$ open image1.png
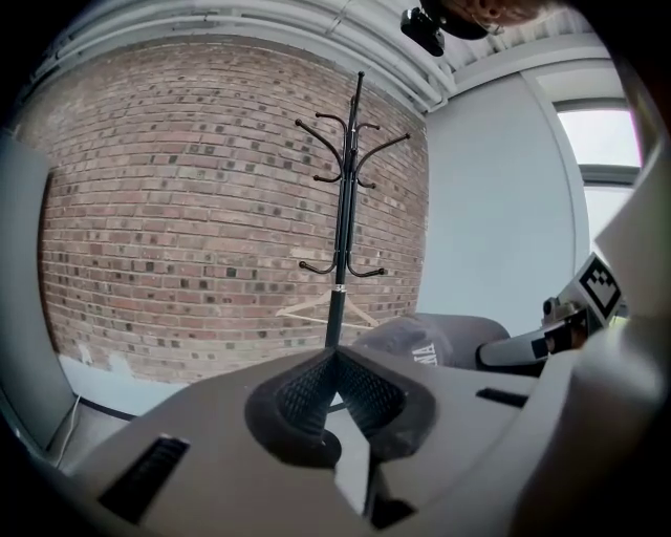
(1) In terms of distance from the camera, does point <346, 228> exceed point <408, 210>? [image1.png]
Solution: no
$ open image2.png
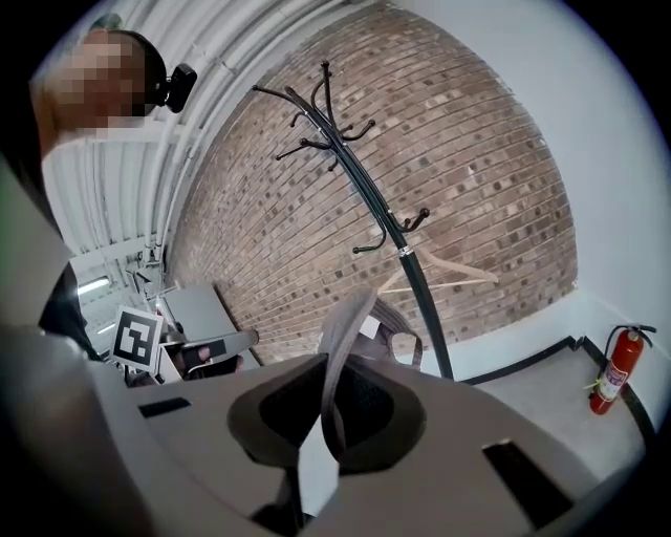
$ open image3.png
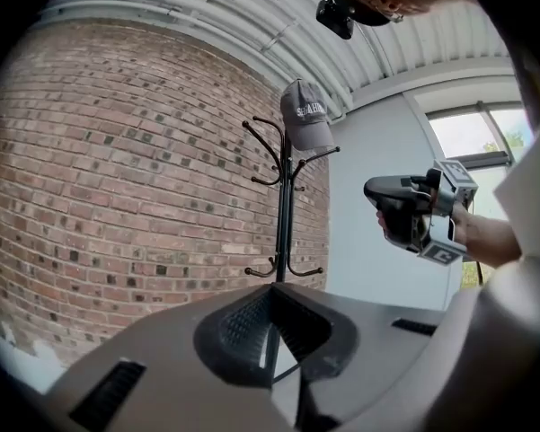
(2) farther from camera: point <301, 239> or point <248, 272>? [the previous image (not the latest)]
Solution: point <248, 272>
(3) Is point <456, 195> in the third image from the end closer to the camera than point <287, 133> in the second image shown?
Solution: no
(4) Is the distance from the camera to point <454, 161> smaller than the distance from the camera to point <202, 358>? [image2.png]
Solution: no
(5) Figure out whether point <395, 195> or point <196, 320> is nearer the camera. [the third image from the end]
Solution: point <196, 320>
